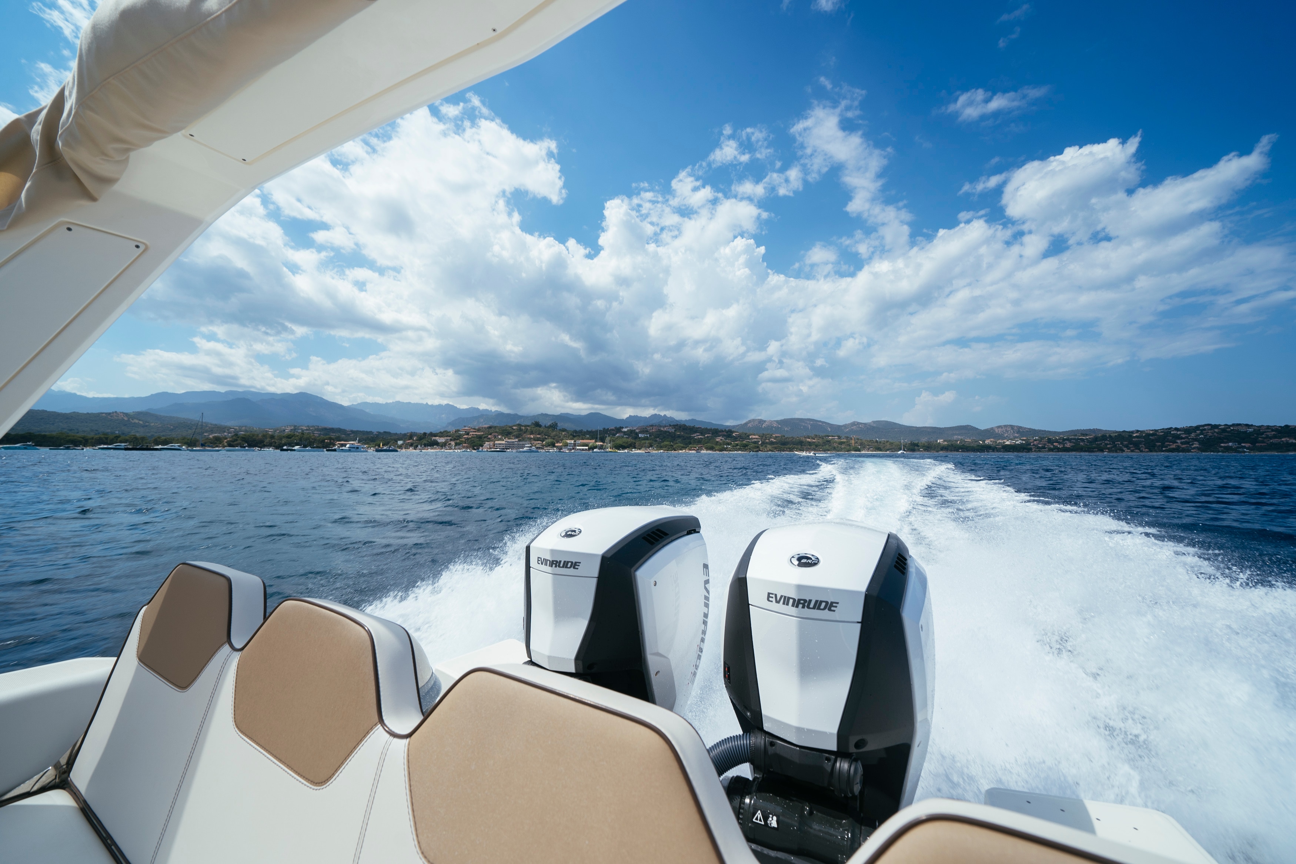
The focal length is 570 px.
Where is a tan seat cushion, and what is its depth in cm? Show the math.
Pixel: (307, 689)
Endpoints: (303, 601), (311, 783)
Span in the image = sqrt((311 - 303)^2 + (783 - 601)^2) = 182 px
Physical span: about 40.6 cm
Distance = focal length * physical span / span in the image = 570 * 40.6 / 182 = 127.2 cm
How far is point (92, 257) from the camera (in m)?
1.821
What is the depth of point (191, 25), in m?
1.203
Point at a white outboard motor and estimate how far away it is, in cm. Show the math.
Pixel: (620, 600)
Endpoints: (565, 517), (687, 699)
Span in the image = sqrt((687 - 565)^2 + (699 - 517)^2) = 219 px
Physical span: about 69.6 cm
Distance = focal length * physical span / span in the image = 570 * 69.6 / 219 = 181.2 cm
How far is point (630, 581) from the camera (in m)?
1.767
